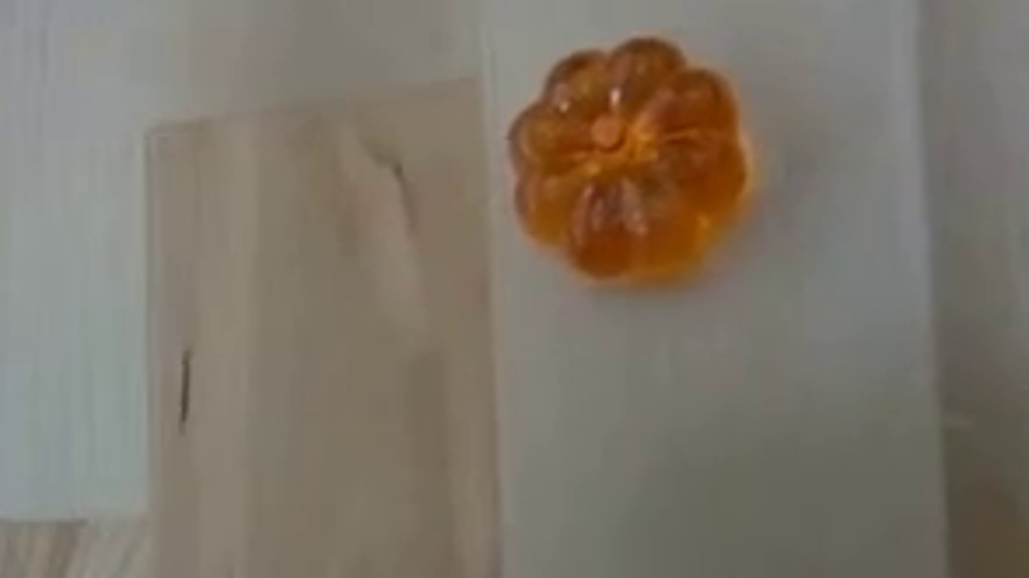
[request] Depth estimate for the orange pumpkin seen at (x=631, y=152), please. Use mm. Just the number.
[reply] 110
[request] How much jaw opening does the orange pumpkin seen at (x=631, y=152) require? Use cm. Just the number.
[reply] 2.3
